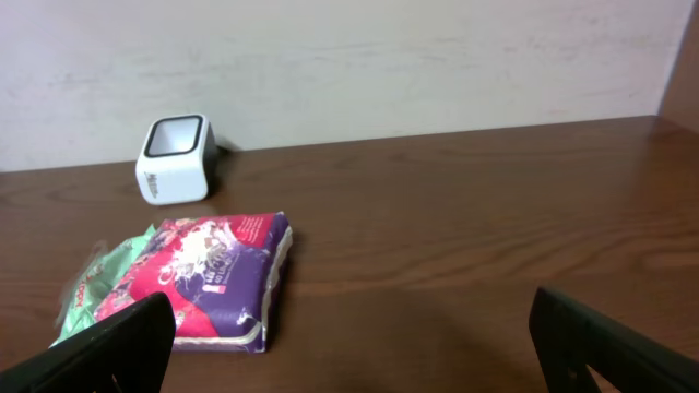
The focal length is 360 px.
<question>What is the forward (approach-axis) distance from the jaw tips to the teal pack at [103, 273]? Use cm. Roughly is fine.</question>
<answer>16 centimetres from the fingertips.</answer>
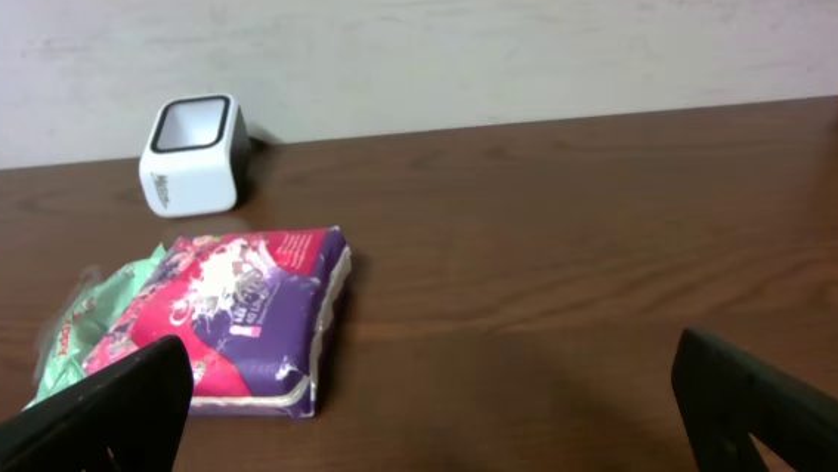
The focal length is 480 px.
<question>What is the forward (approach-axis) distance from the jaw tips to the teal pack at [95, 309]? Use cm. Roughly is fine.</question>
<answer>16 centimetres from the fingertips.</answer>
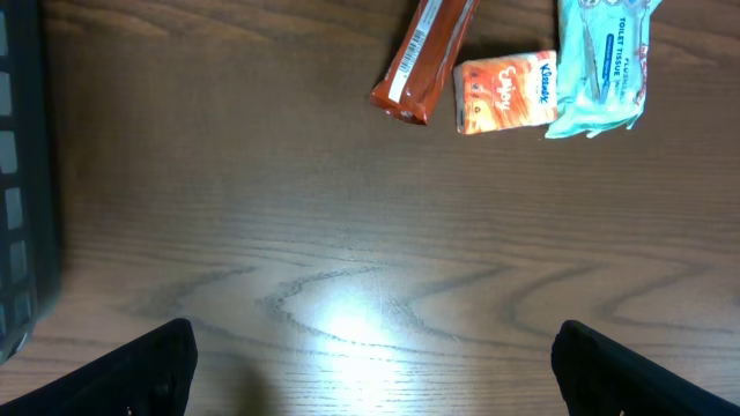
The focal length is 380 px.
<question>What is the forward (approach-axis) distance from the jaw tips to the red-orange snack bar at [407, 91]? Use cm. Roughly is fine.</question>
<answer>22 centimetres from the fingertips.</answer>
